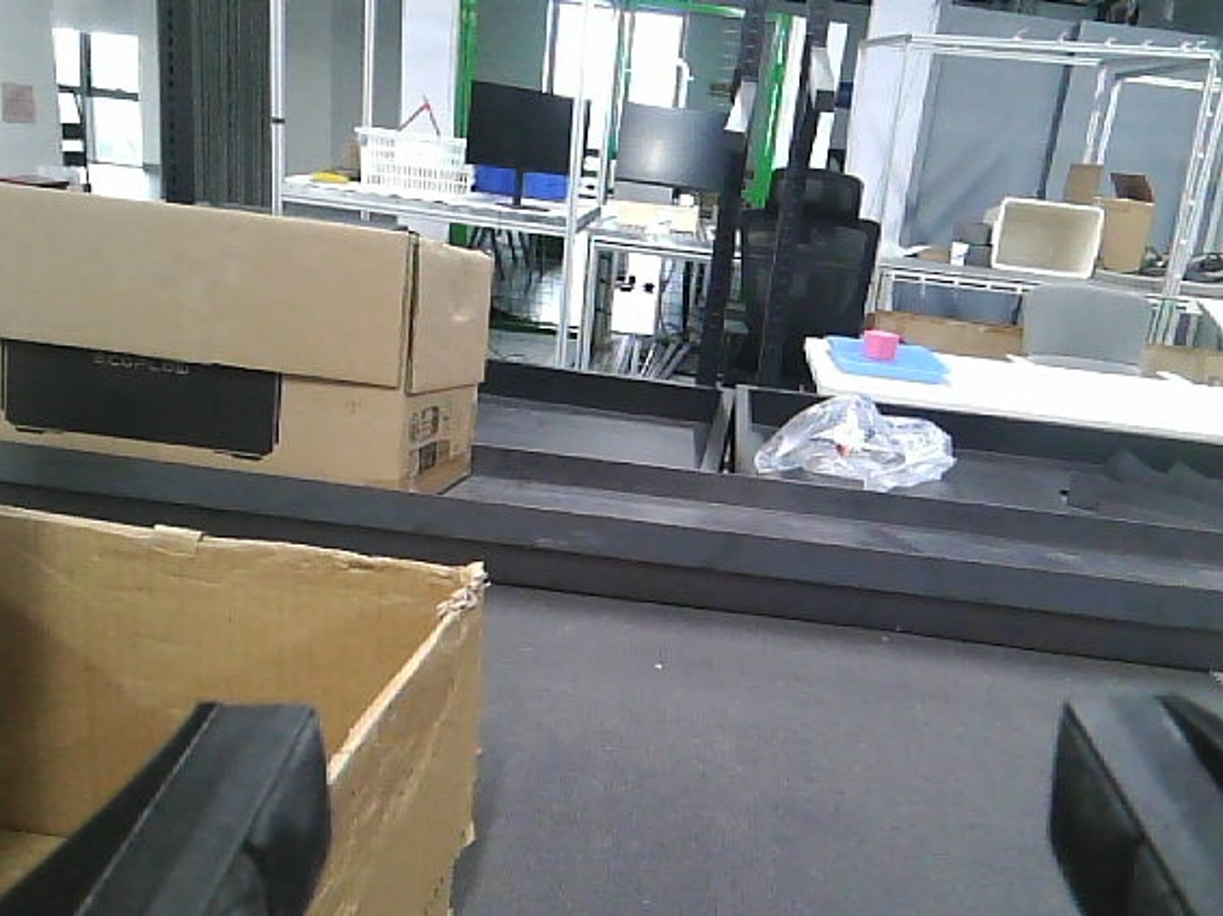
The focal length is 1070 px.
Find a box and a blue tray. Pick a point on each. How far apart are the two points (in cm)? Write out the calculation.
Box: at (173, 333), depth ≈ 89.8 cm
Blue tray: at (917, 366), depth ≈ 230.7 cm
Offset across the image ≈ 93.0 cm
Depth offset = 230.7 - 89.8 = 140.9 cm
Total distance = sqrt(offset across the image^2 + depth offset^2) = sqrt(93.0^2 + 140.9^2) = 168.8 cm
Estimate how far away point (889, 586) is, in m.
0.905
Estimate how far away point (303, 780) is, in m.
0.096
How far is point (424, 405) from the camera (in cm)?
97.3
